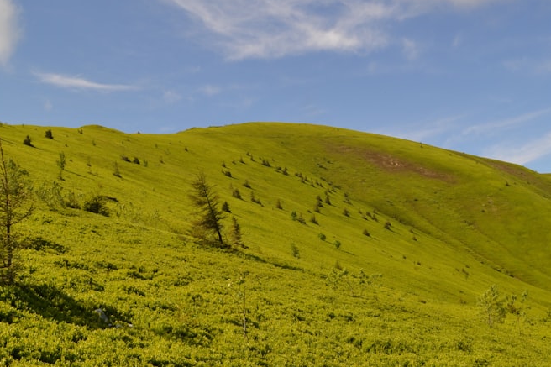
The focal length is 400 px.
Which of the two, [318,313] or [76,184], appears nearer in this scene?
[318,313]

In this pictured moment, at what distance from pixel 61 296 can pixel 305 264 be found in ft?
89.6

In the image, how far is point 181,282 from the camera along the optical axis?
2676 centimetres

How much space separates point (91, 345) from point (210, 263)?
17041 mm

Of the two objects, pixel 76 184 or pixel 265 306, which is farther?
pixel 76 184

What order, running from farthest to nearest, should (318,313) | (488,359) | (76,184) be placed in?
(76,184) > (318,313) > (488,359)

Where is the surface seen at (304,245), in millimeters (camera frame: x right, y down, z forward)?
(4090, 8692, 54589)

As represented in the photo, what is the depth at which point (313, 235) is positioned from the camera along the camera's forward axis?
62.8 meters

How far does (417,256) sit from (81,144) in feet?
218

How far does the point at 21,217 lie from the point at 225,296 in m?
11.7

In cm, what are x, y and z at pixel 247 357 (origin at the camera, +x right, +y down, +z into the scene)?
(-127, 803, 1801)

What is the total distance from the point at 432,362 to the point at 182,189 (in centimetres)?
5314

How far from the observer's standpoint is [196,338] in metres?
18.8

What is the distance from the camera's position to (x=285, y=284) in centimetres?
3234

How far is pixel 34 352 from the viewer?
14.2m

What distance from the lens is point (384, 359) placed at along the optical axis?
2076 cm

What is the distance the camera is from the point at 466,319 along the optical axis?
34445 mm

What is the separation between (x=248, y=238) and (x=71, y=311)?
30973 millimetres

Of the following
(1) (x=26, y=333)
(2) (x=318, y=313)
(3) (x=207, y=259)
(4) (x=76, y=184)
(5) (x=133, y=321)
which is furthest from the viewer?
(4) (x=76, y=184)

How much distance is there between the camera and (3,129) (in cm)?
7238

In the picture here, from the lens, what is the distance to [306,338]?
2178 cm

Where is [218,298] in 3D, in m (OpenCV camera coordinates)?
(-3.47, 7.22, 24.84)

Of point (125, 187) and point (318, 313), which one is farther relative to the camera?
point (125, 187)
